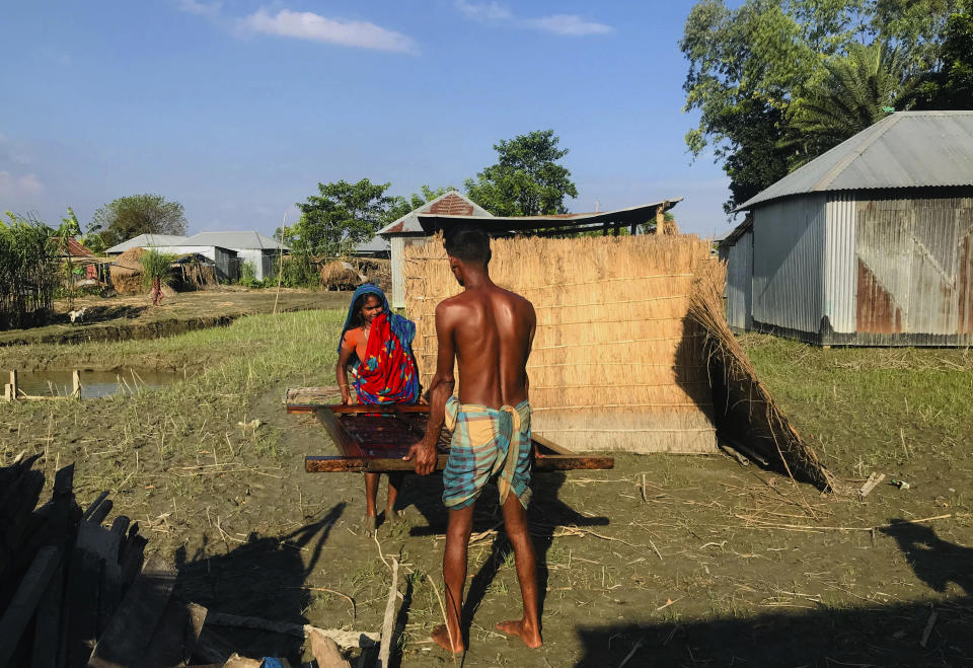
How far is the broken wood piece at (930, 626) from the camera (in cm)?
328.4
